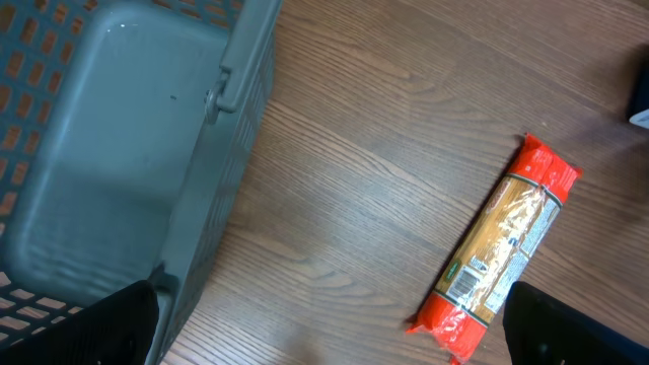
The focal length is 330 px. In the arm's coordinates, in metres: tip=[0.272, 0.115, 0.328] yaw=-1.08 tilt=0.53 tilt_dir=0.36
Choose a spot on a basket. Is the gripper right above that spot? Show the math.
Basket: at (136, 77)
Spot straight below the gripper: (305, 226)
Offset right in the picture ≈ -0.216 m
Offset up in the picture ≈ 0.186 m
Picture right, in the arm's axes = (cos(yaw), sin(yaw)) = (cos(-1.08), sin(-1.08)) = (0.471, -0.882)
Picture up, in the arm's axes = (-sin(yaw), cos(yaw)) = (0.882, 0.471)
Move = offset right · picture right + offset up · picture up = -0.216 · (0.471, -0.882) + 0.186 · (0.882, 0.471) = (0.062, 0.278) m
New position = tip + move = (0.272, 0.115) + (0.062, 0.278) = (0.334, 0.393) m
Distance to move = √(0.062² + 0.278²) = 0.285 m
Lined up (within 0.02 m)? 0.285 ≥ 0.02, so no
